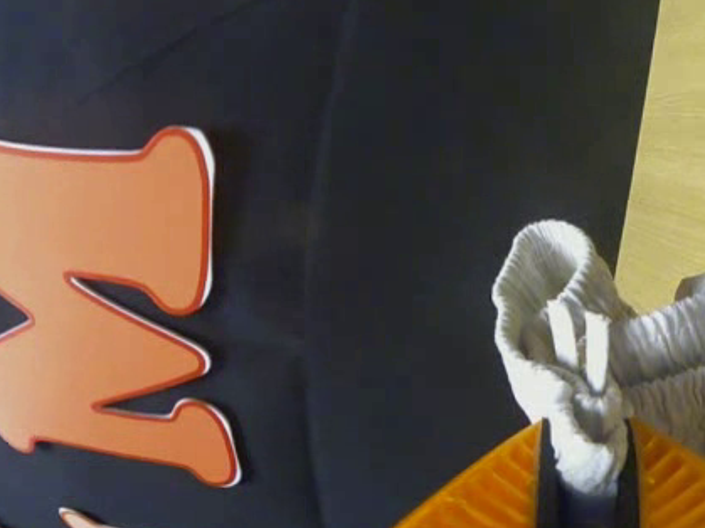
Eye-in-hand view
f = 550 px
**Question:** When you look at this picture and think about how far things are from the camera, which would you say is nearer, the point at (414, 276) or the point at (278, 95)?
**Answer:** point at (278, 95)

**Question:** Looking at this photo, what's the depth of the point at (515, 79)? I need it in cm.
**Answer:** 40.5

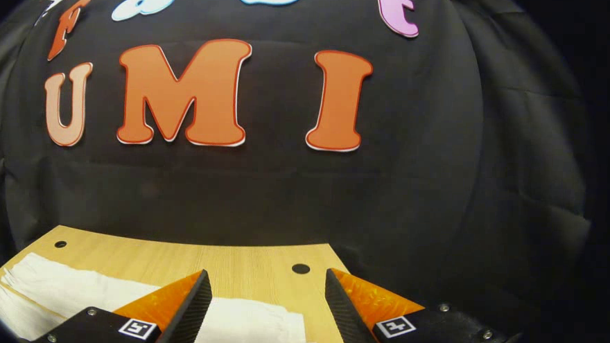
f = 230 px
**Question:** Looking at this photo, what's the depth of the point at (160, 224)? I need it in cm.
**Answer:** 52.9

